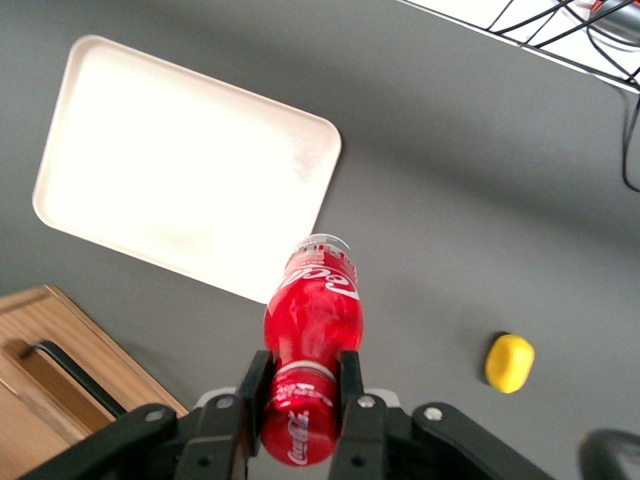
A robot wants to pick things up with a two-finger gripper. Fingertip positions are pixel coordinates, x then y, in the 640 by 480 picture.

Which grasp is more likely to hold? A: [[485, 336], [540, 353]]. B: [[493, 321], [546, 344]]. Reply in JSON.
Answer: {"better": "A", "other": "slips"}

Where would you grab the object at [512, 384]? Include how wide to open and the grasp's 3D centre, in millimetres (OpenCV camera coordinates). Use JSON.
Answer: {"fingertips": [[482, 344], [535, 367]], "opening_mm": 85, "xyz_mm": [262, 164, 545]}

